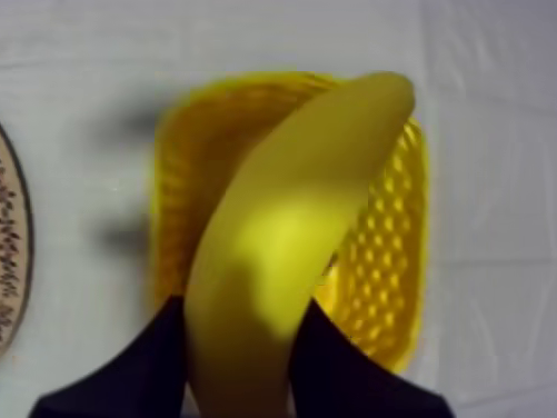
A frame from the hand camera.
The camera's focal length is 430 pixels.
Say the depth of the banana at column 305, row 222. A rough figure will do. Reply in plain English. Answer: 9 cm.
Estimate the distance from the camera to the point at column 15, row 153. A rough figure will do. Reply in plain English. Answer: Its depth is about 32 cm.
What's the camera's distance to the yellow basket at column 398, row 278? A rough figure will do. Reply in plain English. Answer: I'd say 31 cm.
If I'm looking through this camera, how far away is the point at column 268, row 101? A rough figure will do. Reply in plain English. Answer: Depth: 29 cm.
